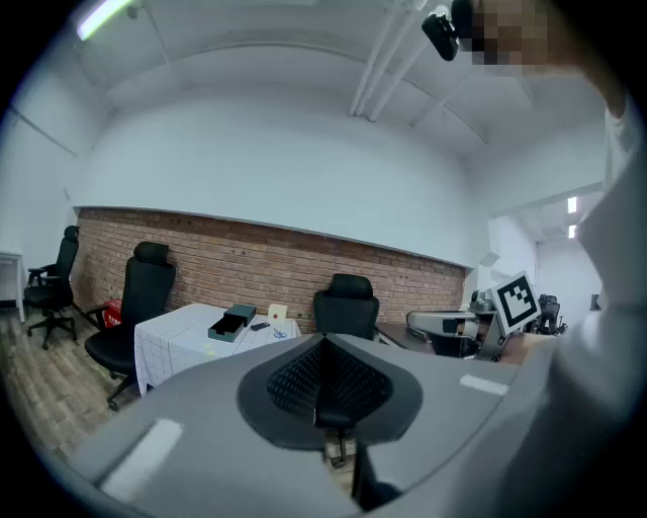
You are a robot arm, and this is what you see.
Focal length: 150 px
<question>camera to the surface at (430, 214) distance pls
No need to be exact. Tell me briefly.</question>
<answer>Its depth is about 4 ft.</answer>
<question>Is the surface at (398, 355) farther from the camera than the surface at (310, 280), or is it the other way around? Tell me briefly.</question>
<answer>The more distant is the surface at (310, 280).</answer>
<question>At what distance from the camera does the surface at (394, 226) appear? No need to be exact. Tell me briefly.</question>
<answer>Estimated at 4 ft.</answer>
<question>How far is the surface at (435, 193) from where the picture was taken? No need to be exact. Tell me briefly.</question>
<answer>Depth: 4 ft.</answer>
<question>Which of these two is further from the camera: the surface at (442, 139), the surface at (374, 318)? Tell me briefly.</question>
<answer>The surface at (442, 139), I'd say.</answer>
